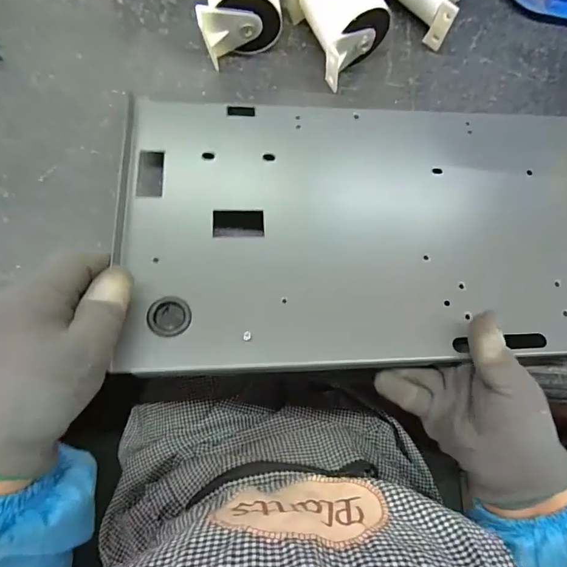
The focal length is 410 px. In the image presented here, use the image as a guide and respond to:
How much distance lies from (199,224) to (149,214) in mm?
38

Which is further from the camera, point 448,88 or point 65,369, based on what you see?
point 448,88

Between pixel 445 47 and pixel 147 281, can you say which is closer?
pixel 147 281

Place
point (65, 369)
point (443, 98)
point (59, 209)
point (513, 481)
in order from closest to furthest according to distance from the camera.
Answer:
point (65, 369) < point (513, 481) < point (59, 209) < point (443, 98)

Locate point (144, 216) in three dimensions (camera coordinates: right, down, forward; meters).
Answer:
(-0.104, -0.049, 0.325)

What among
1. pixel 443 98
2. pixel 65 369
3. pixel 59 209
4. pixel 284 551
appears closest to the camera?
pixel 284 551

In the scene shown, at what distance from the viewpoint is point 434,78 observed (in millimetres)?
420

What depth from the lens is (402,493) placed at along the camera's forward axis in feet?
0.896

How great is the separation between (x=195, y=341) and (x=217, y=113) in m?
0.202

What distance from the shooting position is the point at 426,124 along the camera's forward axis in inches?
15.19

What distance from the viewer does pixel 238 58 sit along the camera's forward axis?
1.352ft

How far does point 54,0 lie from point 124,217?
244 mm

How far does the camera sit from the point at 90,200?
370 mm

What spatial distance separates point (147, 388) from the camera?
0.527 m

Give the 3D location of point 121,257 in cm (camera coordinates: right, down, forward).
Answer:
(-11.6, -1.6, 30.8)

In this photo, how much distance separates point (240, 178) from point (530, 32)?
365mm

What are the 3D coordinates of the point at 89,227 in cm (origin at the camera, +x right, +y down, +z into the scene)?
(-16.2, -4.4, 36.5)

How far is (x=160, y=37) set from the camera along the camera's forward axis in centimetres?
41.3

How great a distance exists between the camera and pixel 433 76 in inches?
16.59

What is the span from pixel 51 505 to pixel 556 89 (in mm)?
576

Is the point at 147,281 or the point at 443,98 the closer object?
the point at 147,281

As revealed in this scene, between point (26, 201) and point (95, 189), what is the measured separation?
54 millimetres

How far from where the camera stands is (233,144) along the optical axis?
0.361 m
